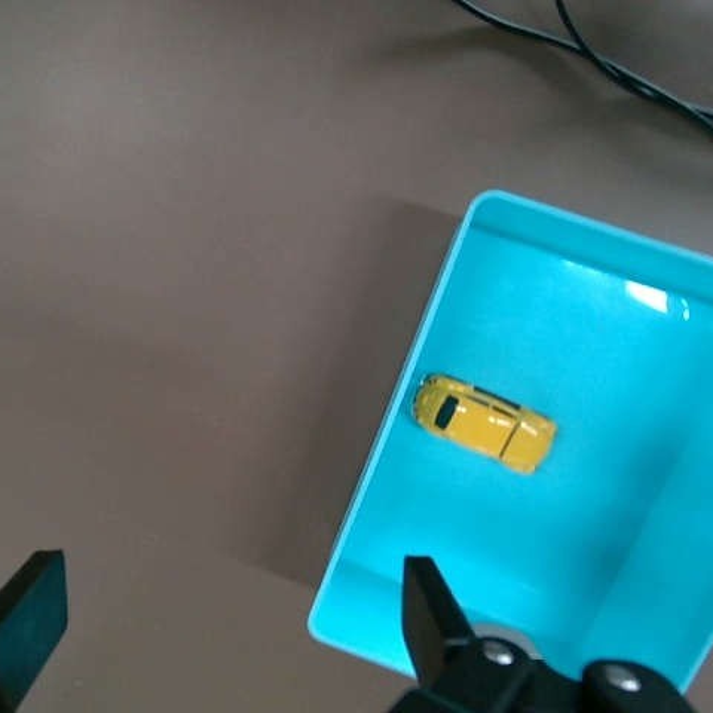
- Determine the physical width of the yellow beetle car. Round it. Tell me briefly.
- Around 0.04 metres across.
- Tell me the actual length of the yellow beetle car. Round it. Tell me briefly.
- 0.10 metres, roughly.
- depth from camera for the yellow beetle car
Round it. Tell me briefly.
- The yellow beetle car sits about 0.42 metres away.
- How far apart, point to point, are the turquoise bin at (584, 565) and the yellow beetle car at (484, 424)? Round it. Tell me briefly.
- I get 0.16 metres.
